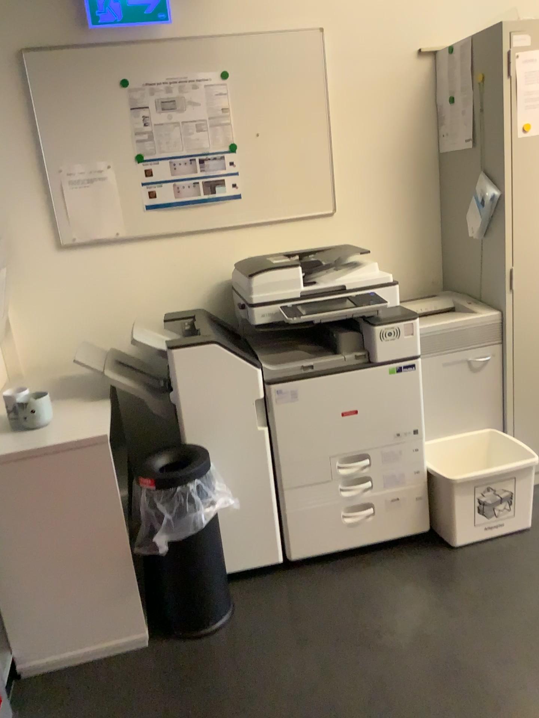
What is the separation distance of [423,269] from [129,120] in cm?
147

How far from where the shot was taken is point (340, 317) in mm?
2170

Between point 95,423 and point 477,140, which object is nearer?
point 95,423

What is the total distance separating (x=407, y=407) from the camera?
7.23ft

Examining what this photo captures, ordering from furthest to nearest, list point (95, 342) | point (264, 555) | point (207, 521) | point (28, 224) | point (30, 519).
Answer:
point (95, 342)
point (28, 224)
point (264, 555)
point (207, 521)
point (30, 519)

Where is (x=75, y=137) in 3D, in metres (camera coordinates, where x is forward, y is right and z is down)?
(2.36, -0.76, -0.85)

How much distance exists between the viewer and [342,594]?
2.13 m

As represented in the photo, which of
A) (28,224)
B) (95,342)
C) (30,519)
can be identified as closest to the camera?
(30,519)

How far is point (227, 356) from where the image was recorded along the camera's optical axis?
2.04 meters

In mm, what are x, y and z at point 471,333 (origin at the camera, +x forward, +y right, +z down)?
(2451, 835, -71)

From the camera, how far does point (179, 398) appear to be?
2029 millimetres

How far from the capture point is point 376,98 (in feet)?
8.59

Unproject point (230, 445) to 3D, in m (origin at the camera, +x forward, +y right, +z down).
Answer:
(2.12, -0.14, 0.34)

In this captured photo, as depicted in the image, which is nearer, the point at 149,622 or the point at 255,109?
the point at 149,622

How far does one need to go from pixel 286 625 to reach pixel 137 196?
174cm

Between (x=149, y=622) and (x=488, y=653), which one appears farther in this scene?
(x=149, y=622)

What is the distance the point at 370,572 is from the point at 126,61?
2.17 metres

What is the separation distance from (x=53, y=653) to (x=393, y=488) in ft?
4.27

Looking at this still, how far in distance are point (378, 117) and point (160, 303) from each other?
49.9 inches

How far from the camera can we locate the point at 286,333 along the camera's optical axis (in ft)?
7.82

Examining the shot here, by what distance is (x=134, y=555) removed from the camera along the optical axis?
2.13 m

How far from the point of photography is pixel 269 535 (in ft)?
7.36

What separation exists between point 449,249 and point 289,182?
81cm
